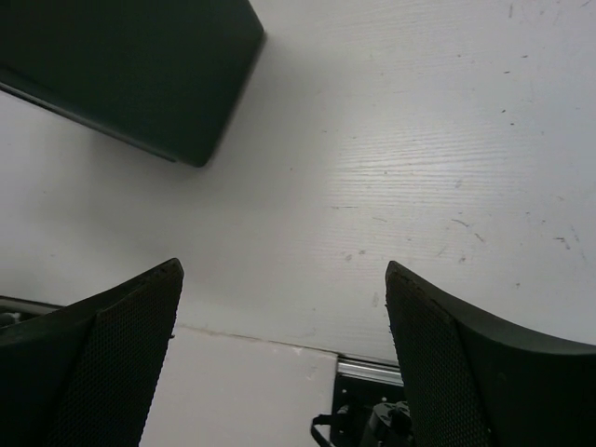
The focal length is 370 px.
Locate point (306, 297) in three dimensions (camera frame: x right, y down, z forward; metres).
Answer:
(0.009, 0.076, 0.405)

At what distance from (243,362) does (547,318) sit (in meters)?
0.309

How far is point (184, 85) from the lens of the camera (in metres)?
0.392

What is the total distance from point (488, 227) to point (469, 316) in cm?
29.6

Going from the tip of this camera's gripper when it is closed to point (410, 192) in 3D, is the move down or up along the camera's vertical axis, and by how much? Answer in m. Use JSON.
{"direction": "up", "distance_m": 0.055}

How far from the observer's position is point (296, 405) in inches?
15.25

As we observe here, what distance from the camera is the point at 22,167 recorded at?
24.87 inches

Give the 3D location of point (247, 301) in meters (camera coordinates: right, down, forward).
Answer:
(-0.060, 0.085, 0.431)

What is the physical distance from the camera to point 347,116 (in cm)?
42.1

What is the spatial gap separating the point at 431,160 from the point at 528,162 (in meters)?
0.088

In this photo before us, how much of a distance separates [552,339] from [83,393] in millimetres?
104

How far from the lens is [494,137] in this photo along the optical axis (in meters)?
0.358

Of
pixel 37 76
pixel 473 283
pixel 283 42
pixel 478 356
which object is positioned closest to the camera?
pixel 478 356

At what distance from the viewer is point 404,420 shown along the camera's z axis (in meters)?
0.237

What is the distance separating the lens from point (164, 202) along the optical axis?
50.0 centimetres

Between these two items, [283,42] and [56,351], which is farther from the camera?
[283,42]

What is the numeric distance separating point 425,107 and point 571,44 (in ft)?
0.463

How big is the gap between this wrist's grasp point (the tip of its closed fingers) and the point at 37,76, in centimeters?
25.5

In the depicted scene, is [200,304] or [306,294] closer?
[306,294]

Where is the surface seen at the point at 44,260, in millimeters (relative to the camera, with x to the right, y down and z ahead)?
(-404, 50, 573)

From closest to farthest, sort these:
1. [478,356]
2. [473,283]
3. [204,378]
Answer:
[478,356]
[473,283]
[204,378]

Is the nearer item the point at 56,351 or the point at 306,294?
the point at 56,351

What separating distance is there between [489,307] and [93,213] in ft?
1.774

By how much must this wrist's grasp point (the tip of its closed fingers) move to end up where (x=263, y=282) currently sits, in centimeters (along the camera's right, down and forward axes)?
(-3.5, 4.6, 27.8)

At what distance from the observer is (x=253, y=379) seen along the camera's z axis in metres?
0.410

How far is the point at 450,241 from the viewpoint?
359mm

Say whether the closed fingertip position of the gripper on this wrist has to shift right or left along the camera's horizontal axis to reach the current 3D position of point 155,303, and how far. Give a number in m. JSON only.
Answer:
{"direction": "left", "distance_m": 0.042}
